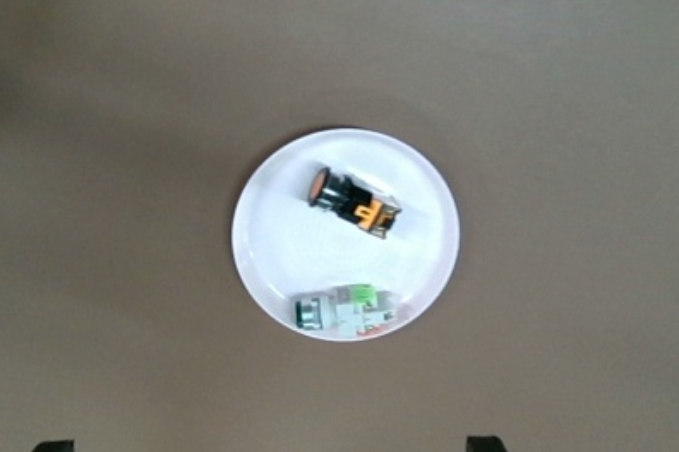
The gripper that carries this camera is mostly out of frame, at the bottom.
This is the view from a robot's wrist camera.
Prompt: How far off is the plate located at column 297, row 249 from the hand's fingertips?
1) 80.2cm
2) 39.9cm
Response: 2)

